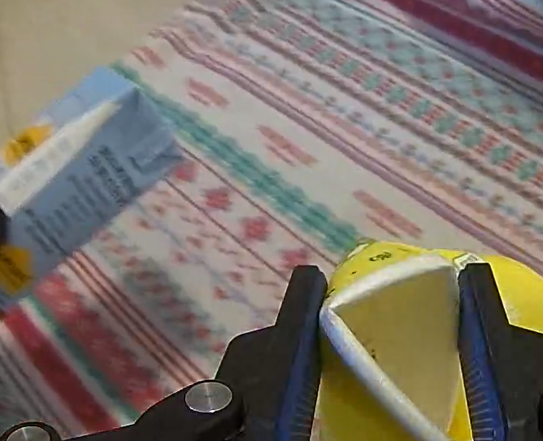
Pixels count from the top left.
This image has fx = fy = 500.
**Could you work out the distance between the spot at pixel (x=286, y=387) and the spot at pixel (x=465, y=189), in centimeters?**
Approximately 23.9 centimeters.

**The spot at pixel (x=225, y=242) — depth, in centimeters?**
Approximately 30.0 centimeters.

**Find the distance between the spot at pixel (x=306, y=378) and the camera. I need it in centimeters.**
Approximately 8.9 centimeters.

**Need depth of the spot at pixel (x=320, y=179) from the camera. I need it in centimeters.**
Approximately 30.8 centimeters.

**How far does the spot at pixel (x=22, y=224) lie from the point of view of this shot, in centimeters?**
Approximately 18.4 centimeters.

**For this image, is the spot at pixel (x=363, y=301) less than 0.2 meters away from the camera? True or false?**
True.

